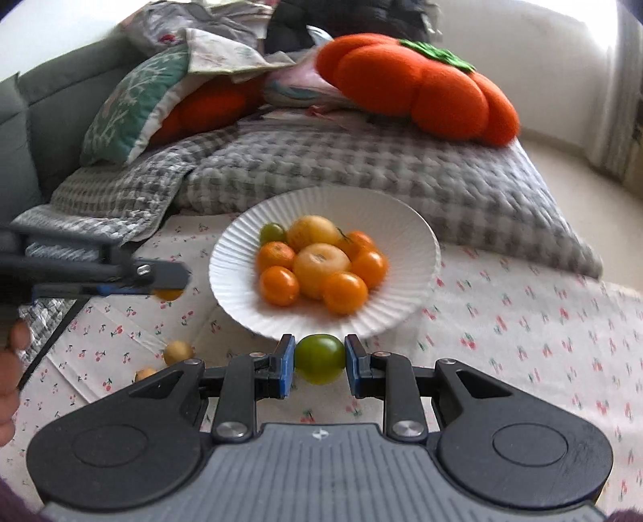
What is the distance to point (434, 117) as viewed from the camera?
0.346 m

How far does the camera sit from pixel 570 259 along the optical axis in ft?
0.863

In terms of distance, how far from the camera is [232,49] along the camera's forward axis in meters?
0.475

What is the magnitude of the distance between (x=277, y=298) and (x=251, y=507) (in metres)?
0.206

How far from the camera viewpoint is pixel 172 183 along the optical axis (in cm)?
39.3

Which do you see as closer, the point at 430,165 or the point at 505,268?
the point at 505,268

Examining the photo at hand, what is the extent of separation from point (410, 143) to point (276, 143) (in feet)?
0.632

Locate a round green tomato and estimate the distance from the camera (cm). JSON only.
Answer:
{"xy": [319, 358], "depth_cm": 12.9}

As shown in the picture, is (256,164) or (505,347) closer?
(505,347)

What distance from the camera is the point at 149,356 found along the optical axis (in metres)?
0.247

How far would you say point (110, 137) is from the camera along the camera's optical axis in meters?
0.407

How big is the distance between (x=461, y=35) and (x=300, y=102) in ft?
5.856

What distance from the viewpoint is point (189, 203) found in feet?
1.359

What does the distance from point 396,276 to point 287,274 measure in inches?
3.76

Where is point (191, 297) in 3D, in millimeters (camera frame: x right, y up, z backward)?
(-136, -27, -298)

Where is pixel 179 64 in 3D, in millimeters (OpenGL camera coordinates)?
(-268, 397, -422)

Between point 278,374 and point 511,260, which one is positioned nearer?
point 278,374

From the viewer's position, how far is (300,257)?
0.259m

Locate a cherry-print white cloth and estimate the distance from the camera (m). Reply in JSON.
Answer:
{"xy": [522, 345], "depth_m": 0.220}
